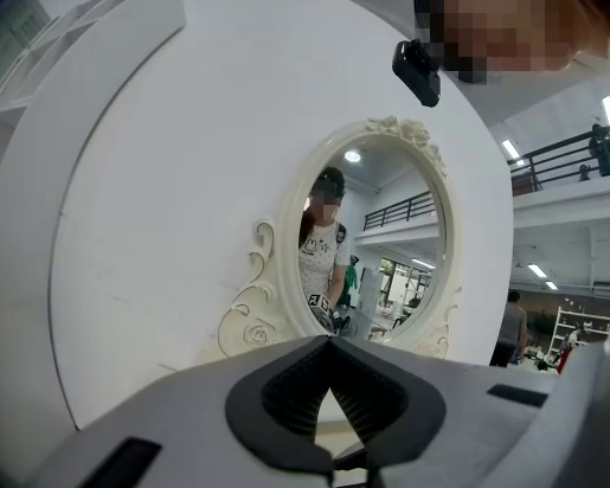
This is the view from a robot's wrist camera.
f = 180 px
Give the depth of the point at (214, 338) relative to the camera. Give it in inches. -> About 13.5 inches.
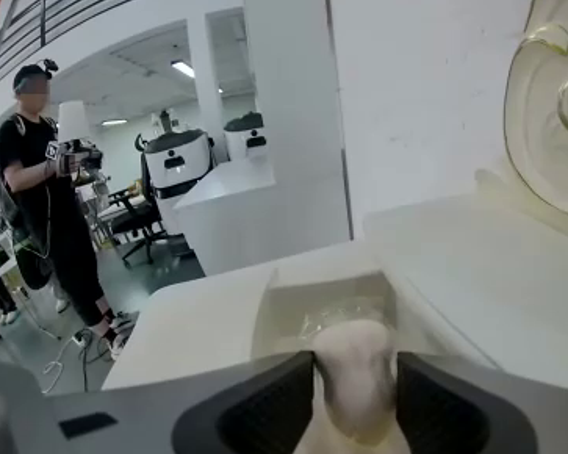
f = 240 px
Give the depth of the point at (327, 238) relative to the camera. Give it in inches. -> About 36.9 inches.
